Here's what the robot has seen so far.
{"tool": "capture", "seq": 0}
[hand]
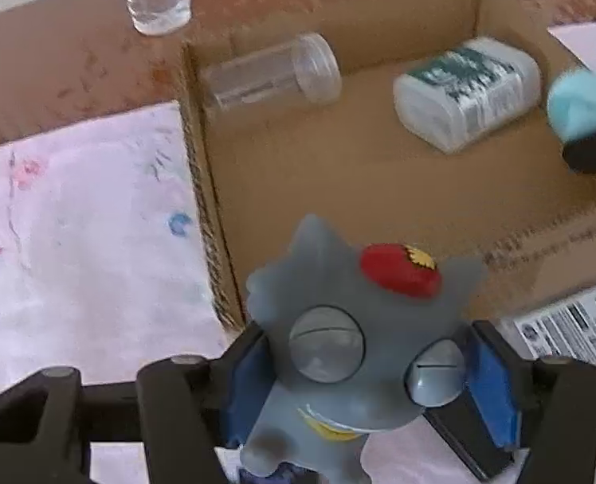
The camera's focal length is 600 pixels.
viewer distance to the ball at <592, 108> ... 233 mm
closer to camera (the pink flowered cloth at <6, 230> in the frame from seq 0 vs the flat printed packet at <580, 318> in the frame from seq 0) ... the flat printed packet
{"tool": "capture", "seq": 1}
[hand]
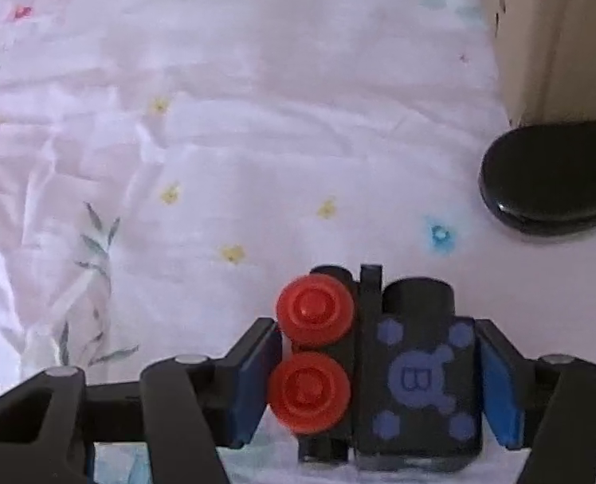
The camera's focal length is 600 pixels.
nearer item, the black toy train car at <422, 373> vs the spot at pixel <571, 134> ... the black toy train car at <422, 373>
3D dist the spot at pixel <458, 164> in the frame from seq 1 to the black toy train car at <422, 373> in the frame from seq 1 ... 89 mm
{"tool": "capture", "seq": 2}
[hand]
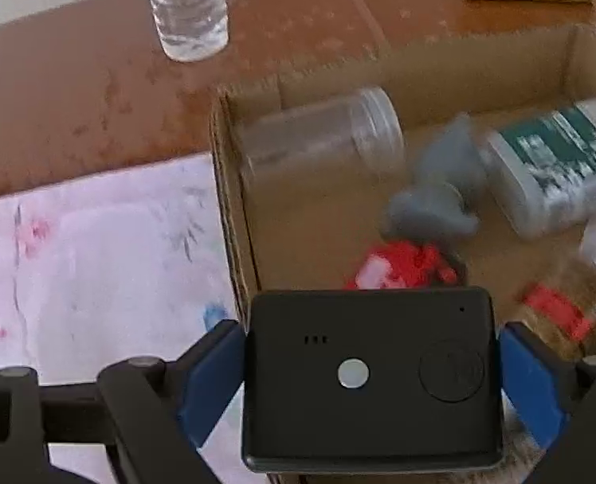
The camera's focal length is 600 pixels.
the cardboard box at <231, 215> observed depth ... 280 mm
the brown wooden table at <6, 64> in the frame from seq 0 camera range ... 558 mm
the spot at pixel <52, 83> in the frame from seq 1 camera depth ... 246 mm
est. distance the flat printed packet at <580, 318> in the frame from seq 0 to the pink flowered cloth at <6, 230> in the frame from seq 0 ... 386 mm
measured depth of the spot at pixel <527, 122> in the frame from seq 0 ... 392 mm
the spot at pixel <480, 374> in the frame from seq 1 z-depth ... 129 mm
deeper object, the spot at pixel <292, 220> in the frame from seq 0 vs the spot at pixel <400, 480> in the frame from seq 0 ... the spot at pixel <292, 220> in the frame from seq 0
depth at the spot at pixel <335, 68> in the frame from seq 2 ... 344 mm
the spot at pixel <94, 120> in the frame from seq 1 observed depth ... 228 mm
